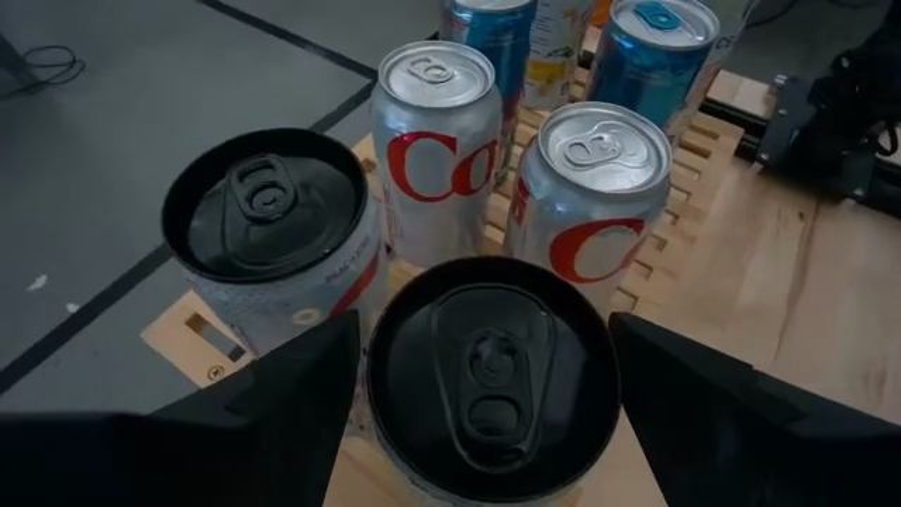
Sideways adjustment for the black-topped can at pixel (490, 369) in cm? Return JSON. Count left as positive.
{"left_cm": 0.2}

